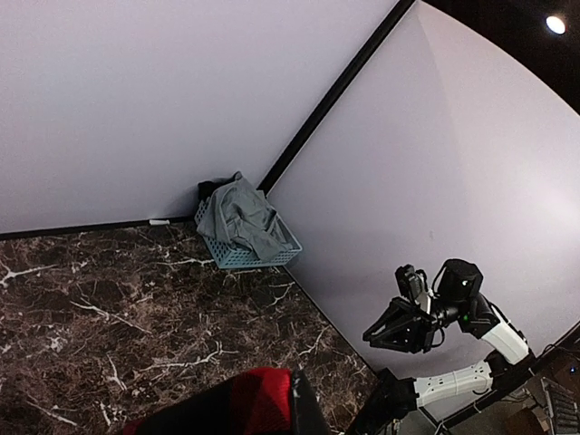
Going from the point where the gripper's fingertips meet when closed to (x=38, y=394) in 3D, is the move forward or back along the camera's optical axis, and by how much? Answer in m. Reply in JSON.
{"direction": "forward", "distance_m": 0.225}

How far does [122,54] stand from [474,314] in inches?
29.98

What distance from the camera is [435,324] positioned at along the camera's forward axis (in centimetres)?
42.9

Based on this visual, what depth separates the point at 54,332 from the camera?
0.410m

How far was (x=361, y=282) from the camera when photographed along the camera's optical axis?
923 mm

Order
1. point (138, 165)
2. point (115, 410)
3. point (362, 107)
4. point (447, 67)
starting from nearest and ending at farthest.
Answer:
point (115, 410), point (138, 165), point (447, 67), point (362, 107)

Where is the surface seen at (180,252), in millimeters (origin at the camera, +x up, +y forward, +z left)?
(-85, 762, 258)

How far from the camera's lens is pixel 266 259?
81.0 cm

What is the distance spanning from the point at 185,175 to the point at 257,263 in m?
0.318

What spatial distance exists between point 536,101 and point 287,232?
853 mm

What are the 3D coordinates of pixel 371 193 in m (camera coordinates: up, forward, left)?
(0.075, 0.889, -0.262)

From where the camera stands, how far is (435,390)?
0.589 m

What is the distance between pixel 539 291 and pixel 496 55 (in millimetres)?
652

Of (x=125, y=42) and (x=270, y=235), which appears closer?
(x=125, y=42)

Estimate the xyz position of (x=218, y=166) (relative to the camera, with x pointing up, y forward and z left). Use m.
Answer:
(0.146, 0.847, 0.176)

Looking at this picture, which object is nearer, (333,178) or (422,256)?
(422,256)

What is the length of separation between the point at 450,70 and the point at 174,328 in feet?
3.131

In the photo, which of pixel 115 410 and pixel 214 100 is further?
pixel 214 100

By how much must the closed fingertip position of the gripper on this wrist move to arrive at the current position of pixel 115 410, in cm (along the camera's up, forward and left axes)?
(-25.4, 29.1, 27.0)

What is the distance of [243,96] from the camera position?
707 mm

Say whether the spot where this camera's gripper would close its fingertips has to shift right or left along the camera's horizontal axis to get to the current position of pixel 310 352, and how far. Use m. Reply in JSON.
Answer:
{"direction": "right", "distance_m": 0.071}

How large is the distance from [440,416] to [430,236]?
605 millimetres

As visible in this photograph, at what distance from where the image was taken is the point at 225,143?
79.3 centimetres

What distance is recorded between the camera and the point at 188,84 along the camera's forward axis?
0.578 meters

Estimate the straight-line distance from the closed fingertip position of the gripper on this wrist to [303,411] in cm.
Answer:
2.6

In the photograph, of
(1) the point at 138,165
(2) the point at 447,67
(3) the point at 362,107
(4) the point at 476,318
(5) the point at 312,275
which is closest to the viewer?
(4) the point at 476,318

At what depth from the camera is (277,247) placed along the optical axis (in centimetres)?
81.7
